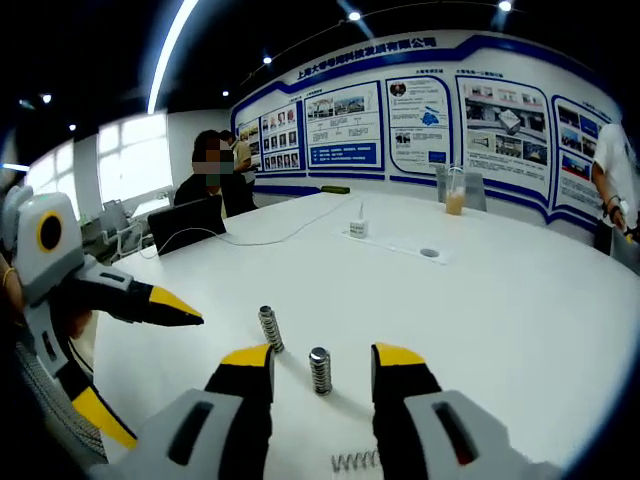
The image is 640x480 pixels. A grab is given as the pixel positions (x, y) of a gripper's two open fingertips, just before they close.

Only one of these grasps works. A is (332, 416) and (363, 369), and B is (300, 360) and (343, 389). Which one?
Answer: B

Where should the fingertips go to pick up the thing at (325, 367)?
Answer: [[299, 376], [344, 371]]

